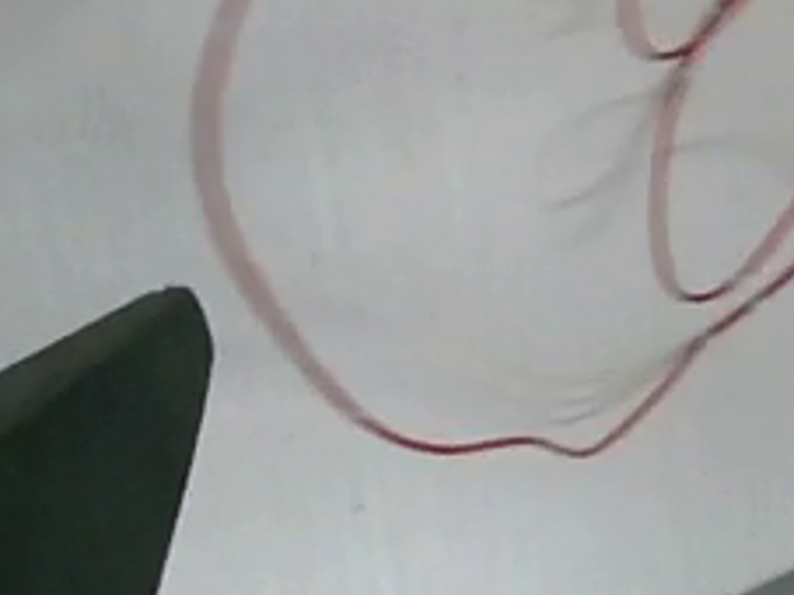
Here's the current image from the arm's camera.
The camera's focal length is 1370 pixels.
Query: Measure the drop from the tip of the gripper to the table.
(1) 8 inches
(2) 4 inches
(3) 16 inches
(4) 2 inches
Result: 2
